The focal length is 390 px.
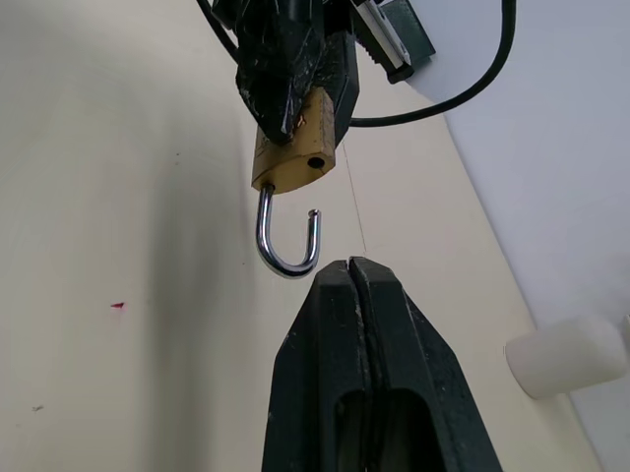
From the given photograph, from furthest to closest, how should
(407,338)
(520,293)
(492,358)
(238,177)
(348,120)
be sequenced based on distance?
(520,293), (492,358), (238,177), (348,120), (407,338)

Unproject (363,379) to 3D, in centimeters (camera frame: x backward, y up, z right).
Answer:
(-6.1, -2.3, 0.9)

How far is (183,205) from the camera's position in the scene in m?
0.260

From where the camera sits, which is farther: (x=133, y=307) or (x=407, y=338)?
(x=133, y=307)

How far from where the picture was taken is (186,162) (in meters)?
0.281

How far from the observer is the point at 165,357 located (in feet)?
0.659

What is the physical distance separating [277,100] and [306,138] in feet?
0.042

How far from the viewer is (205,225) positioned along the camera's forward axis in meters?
0.263

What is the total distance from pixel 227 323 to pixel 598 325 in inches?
16.69

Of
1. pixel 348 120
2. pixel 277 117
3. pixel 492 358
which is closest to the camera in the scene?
pixel 277 117

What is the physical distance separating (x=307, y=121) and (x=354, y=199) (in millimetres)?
307

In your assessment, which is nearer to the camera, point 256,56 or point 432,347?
point 432,347

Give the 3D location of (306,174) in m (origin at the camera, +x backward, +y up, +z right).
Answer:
(-0.115, 0.018, -0.001)

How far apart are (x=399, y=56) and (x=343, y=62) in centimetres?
4.1

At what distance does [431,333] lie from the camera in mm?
70

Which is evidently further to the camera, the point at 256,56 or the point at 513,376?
the point at 513,376

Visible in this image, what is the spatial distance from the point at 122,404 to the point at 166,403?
21 millimetres

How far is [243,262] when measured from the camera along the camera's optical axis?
268mm

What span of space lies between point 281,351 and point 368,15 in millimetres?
130

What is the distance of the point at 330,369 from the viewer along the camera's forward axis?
6.1cm

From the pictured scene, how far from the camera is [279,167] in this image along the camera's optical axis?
111mm

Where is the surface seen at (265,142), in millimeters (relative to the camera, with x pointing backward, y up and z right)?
(-114, 28, -13)

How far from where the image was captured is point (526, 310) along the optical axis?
1.925ft
